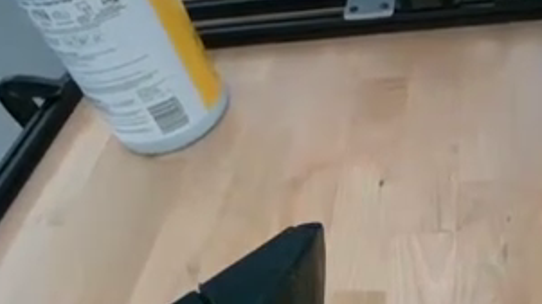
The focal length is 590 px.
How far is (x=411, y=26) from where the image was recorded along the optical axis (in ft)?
1.820

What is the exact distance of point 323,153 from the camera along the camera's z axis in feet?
1.590

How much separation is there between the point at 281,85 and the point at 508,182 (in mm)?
243

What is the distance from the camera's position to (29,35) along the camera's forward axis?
8.747 ft

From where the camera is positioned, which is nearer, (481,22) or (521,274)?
(521,274)

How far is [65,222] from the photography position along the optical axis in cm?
52.8

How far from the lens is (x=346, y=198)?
17.54 inches

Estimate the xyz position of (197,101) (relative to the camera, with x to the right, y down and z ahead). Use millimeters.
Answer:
(-61, -44, 526)

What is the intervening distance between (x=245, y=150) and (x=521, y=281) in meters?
0.259

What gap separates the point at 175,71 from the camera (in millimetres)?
499

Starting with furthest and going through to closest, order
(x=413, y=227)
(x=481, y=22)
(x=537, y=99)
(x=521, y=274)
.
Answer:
(x=481, y=22) > (x=537, y=99) > (x=413, y=227) > (x=521, y=274)

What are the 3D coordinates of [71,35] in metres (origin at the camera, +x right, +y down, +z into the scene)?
(-0.141, -0.085, 0.458)

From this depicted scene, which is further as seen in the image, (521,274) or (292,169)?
(292,169)

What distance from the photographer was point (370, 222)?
0.422 meters

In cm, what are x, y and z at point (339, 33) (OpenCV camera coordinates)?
(6.9, -11.9, 58.1)

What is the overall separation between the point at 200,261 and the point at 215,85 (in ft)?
0.548

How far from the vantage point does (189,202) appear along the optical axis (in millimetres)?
497

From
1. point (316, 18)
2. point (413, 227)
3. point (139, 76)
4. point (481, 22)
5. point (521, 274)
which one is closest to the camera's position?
point (521, 274)

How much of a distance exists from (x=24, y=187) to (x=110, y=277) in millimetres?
157

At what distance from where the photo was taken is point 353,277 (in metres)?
0.397

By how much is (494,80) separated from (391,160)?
120 mm

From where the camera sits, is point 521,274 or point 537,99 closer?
point 521,274

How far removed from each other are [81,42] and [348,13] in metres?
0.245
